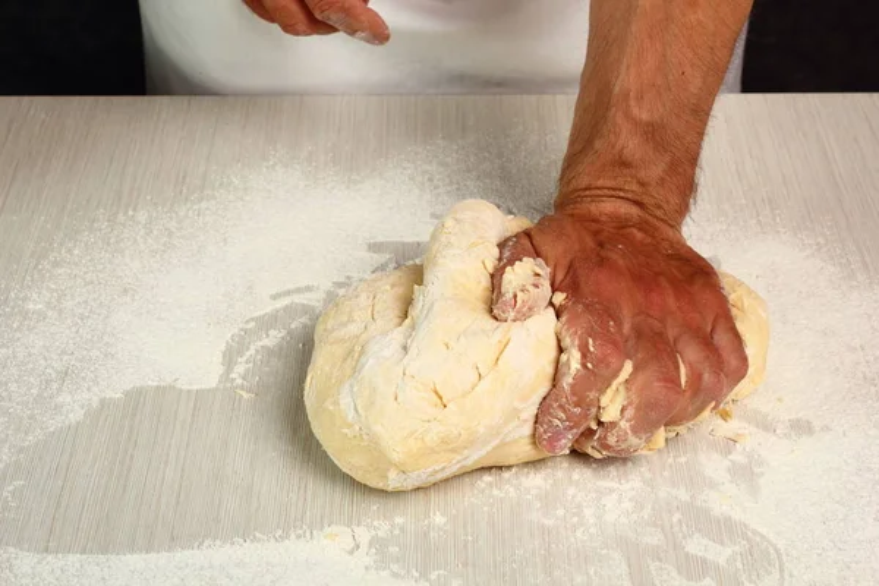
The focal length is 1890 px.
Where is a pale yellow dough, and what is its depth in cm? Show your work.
Location: (450, 364)
Edges: (305, 394), (758, 298)
Apparent size = sqrt((758 - 305)**2 + (394 - 298)**2) = 463 px
Real size ~ 23.5 cm
Depth = focal length * real size / apparent size = 1890 * 23.5 / 463 = 95.9 cm
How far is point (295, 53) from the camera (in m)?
1.25
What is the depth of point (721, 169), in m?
1.20
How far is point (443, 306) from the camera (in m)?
0.97
